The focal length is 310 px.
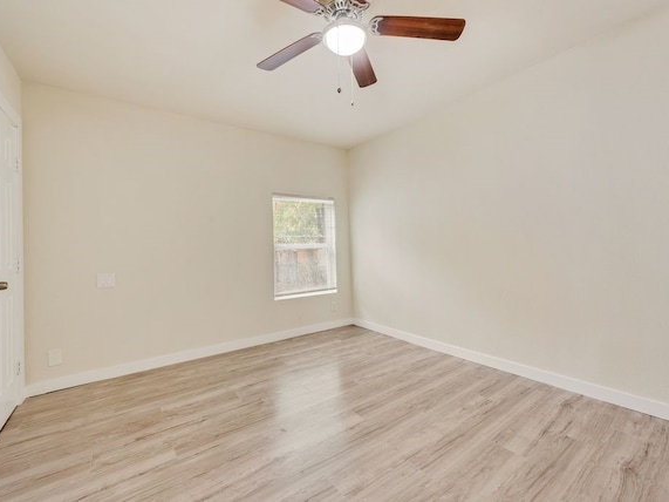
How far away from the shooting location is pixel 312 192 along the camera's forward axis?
429cm

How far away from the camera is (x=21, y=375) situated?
263 centimetres

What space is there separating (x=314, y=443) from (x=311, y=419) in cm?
28

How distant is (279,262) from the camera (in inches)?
161

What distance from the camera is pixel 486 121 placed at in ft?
9.43

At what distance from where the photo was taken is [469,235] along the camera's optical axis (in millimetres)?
3063

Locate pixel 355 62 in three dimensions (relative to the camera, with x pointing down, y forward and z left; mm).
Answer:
(-1208, 1995, -140)

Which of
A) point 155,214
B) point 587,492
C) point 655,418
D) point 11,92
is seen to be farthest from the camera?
point 155,214

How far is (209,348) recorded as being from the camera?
11.5 feet

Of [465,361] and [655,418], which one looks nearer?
[655,418]

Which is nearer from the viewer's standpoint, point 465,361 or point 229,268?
point 465,361

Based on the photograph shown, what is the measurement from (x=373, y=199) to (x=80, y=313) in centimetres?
334

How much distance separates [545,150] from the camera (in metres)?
2.46

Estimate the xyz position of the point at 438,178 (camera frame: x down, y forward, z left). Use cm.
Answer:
(-79, 335, -115)

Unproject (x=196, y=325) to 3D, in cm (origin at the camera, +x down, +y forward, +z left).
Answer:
(81, 345, 149)

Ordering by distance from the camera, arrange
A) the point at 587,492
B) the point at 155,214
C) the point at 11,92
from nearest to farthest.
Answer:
the point at 587,492 < the point at 11,92 < the point at 155,214

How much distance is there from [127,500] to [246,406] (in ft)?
2.98

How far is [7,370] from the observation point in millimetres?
2343

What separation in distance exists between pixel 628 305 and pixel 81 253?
14.5ft

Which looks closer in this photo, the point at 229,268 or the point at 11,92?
the point at 11,92

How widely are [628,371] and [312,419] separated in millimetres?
2243

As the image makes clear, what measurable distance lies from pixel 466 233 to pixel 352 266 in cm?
192

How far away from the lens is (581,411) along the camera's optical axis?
2081 millimetres
